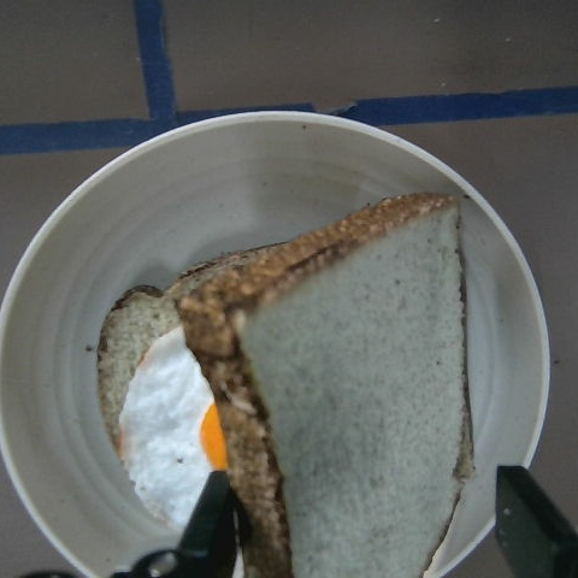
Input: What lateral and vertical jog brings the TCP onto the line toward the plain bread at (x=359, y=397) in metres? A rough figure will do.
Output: Left 0.00 m, up 0.03 m
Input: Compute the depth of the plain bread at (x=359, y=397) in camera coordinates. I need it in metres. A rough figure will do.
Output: About 0.15 m
